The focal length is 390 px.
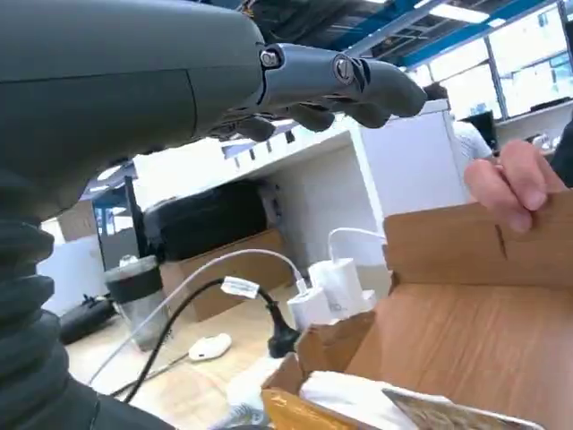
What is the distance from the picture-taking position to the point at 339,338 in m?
0.28

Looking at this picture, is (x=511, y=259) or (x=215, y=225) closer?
(x=511, y=259)

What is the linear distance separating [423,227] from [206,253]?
546mm

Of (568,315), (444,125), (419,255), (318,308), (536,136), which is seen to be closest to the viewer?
(568,315)

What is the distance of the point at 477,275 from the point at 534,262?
41 mm

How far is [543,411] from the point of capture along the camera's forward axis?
173 mm

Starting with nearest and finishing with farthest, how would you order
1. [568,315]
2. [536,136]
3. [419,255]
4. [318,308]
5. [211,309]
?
[568,315], [419,255], [318,308], [211,309], [536,136]

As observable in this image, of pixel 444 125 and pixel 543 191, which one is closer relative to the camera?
pixel 543 191

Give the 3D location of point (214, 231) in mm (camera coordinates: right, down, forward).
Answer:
(-138, 32, 759)

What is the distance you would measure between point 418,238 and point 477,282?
0.05m

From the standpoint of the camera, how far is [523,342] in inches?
8.14

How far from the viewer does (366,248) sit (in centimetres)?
72.5

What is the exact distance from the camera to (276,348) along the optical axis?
14.92 inches

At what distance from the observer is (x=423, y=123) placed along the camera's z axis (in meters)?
0.50

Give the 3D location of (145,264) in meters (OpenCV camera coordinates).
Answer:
(-0.240, 0.085, 0.679)

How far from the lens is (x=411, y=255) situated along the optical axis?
294 mm

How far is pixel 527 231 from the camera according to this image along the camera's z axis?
0.22 metres

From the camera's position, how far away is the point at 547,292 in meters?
0.22

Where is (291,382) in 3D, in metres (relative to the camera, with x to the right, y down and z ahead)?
(0.004, 0.112, 0.256)

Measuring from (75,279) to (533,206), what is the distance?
1.56m

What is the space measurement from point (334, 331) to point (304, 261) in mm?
593

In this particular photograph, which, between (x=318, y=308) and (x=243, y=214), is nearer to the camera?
(x=318, y=308)

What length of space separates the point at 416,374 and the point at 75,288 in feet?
4.88
